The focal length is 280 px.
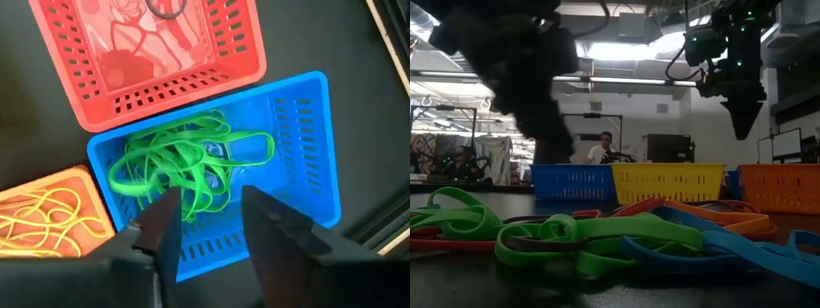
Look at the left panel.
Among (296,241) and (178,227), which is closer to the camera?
(296,241)

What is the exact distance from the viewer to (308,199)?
0.749 ft

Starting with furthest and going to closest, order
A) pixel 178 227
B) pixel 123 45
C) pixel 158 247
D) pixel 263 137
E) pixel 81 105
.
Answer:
pixel 263 137, pixel 123 45, pixel 81 105, pixel 178 227, pixel 158 247

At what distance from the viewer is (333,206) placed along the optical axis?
0.21m

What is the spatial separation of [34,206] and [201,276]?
0.526 feet

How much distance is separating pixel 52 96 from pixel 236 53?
0.13 metres

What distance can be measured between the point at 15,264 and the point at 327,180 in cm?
20.5

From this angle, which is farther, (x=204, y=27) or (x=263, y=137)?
(x=263, y=137)

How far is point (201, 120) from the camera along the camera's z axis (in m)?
0.21

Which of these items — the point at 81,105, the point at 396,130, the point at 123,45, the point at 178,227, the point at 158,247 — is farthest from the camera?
the point at 396,130

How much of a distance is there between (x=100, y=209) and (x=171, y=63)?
11.5 cm

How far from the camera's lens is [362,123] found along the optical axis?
265mm

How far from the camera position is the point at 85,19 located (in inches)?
7.23

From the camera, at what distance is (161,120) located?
0.16m

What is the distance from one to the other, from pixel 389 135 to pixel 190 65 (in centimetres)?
20.2

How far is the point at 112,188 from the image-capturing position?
0.17 metres

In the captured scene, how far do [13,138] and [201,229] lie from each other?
16.1 cm

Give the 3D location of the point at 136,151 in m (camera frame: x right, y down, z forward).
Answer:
(-0.051, -0.002, 0.199)

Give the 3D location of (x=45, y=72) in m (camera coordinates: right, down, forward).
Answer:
(-0.114, -0.058, 0.188)

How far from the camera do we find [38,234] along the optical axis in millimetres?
209

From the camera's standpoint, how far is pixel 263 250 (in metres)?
0.08

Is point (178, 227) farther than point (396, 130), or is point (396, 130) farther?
point (396, 130)

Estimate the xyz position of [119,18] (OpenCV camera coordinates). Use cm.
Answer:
(-6.0, -9.5, 18.9)
